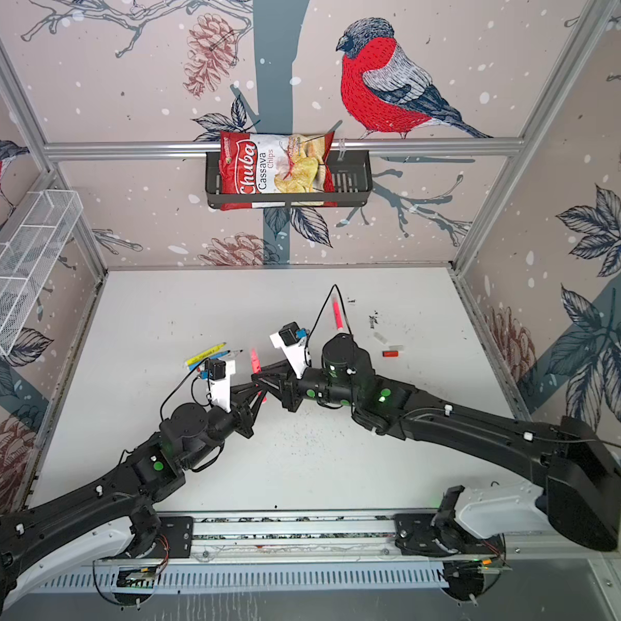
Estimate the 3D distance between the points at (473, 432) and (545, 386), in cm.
56.5
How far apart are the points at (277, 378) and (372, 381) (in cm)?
16.2
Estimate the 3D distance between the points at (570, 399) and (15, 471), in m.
1.24
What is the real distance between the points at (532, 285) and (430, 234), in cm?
34.1
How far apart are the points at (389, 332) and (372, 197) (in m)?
0.39
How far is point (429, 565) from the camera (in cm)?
71.7
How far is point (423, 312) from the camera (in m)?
1.12
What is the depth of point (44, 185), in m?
0.94
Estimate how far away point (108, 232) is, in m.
1.17
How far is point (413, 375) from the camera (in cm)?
98.4
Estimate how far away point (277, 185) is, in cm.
89.2
